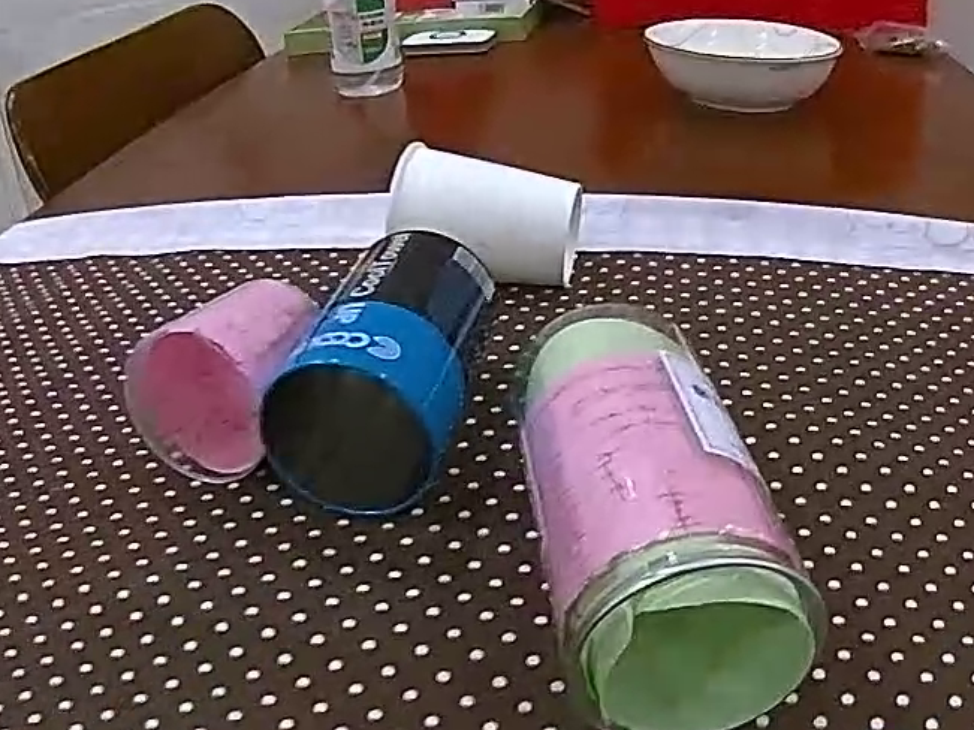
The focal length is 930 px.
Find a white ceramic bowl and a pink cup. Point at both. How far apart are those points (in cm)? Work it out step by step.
White ceramic bowl: at (717, 60), depth ~ 65.7 cm
Pink cup: at (193, 383), depth ~ 34.7 cm
Difference in the image plane ~ 42.7 cm
Depth difference = 65.7 - 34.7 = 31.0 cm
Total distance = sqrt(difference in the image plane**2 + depth difference**2) = sqrt(42.7**2 + 31.0**2) = 52.8 cm
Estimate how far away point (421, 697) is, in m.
0.273
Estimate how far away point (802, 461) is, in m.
0.340
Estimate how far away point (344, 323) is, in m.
0.320
